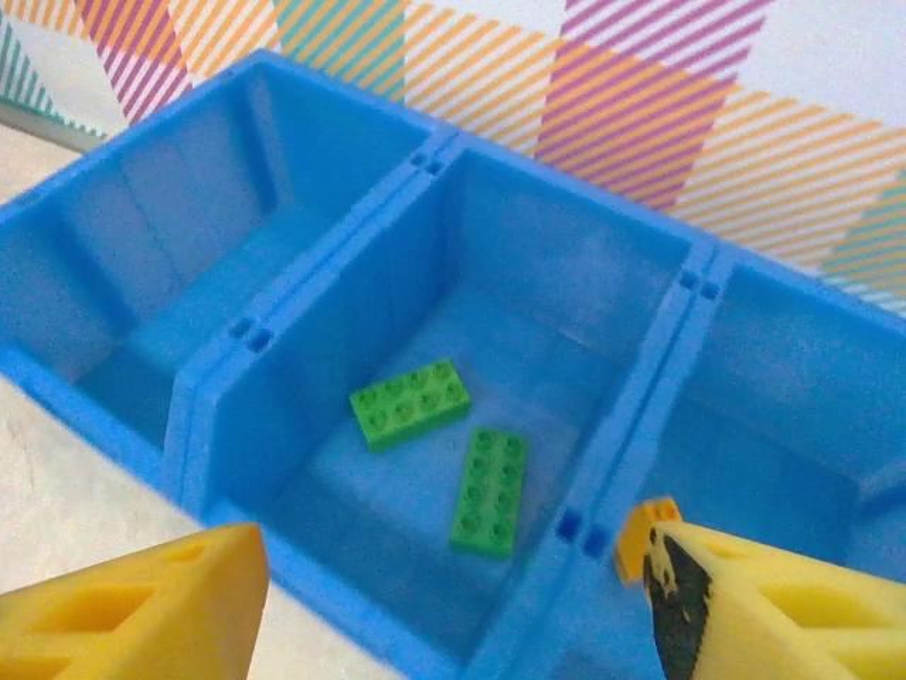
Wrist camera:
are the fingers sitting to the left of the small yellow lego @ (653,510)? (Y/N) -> Y
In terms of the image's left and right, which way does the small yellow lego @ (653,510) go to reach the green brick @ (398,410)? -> left
